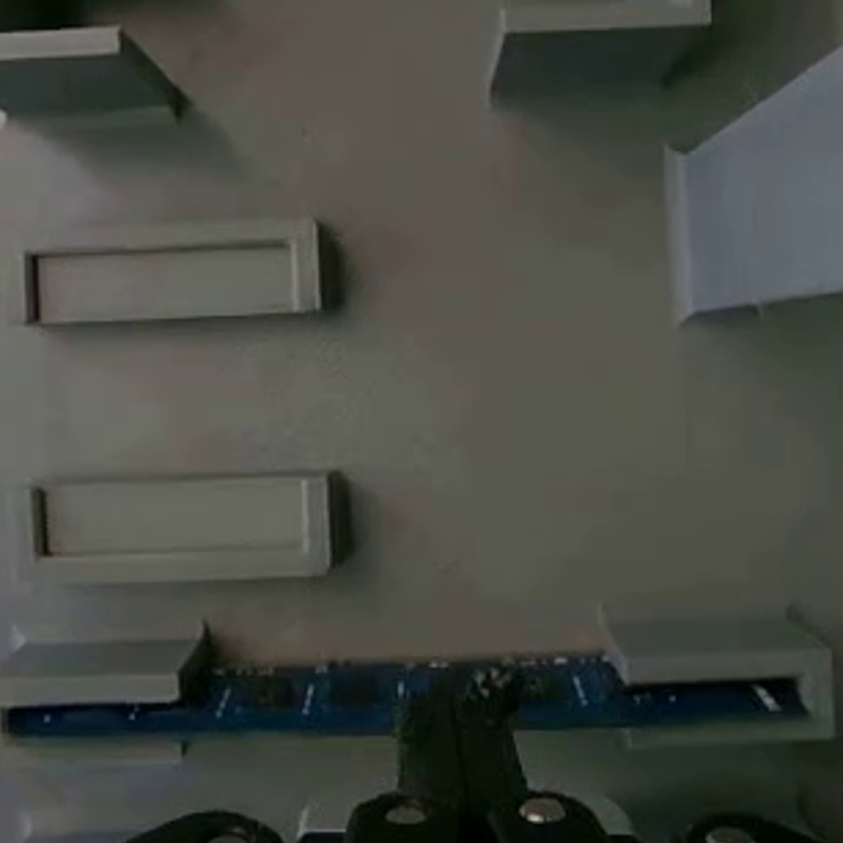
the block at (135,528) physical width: 18 millimeters
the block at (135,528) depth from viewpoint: 197 millimeters
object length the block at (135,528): 55 millimeters
